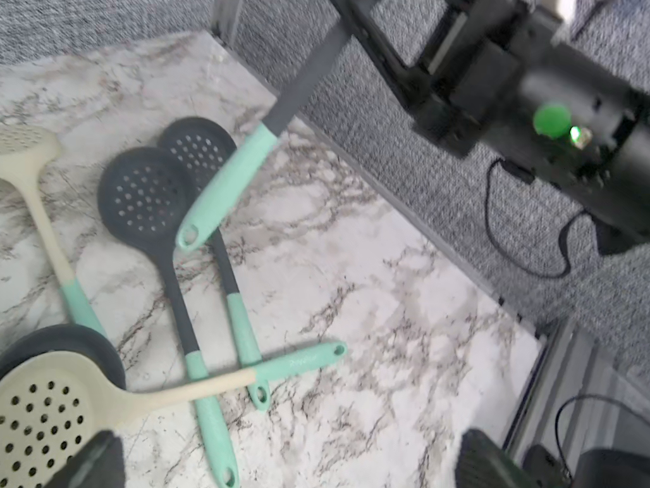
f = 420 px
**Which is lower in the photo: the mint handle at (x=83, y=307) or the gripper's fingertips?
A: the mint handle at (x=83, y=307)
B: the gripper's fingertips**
B

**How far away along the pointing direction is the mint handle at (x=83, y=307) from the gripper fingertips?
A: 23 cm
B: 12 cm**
A

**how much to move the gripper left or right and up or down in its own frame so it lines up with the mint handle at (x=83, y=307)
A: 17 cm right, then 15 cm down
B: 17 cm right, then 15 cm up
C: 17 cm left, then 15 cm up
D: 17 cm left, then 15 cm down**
D

